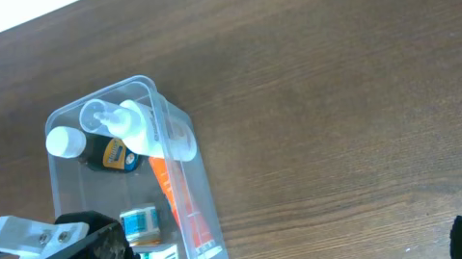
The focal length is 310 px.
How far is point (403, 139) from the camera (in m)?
0.348
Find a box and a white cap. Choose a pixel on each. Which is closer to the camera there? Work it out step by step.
Box: pixel (106, 192), depth: about 41.3 cm
White cap: pixel (65, 142), depth: about 30.5 cm
Depths: 30.5 < 41.3
Answer: white cap
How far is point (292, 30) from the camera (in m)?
0.407
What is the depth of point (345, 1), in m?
0.400
